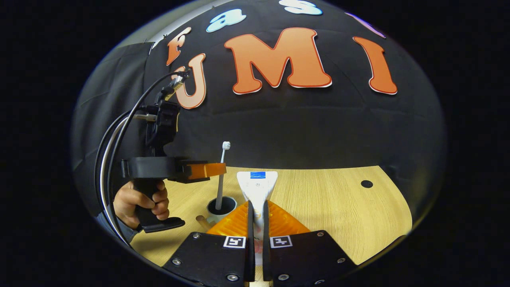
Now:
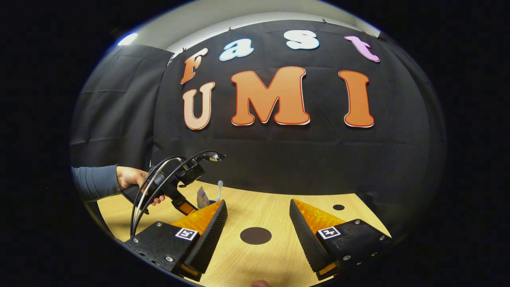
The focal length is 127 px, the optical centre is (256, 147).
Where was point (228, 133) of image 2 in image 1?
[230, 106]
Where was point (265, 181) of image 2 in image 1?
[284, 157]
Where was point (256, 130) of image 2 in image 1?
[266, 97]
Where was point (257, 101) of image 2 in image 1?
[262, 63]
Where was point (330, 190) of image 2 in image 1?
[355, 162]
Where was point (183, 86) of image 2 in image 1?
[169, 67]
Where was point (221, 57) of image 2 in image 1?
[208, 29]
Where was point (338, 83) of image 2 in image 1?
[355, 47]
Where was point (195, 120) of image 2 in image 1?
[190, 98]
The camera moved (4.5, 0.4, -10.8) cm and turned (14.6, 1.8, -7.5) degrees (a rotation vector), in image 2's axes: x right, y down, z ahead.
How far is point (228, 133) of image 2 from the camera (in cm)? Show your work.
Match in image 1: (230, 106)
Lens distortion: too large to triangulate
Estimated depth: about 67.3 cm
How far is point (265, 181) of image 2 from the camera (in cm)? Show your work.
Match in image 1: (284, 157)
Lens distortion: too large to triangulate
Estimated depth: about 66.3 cm
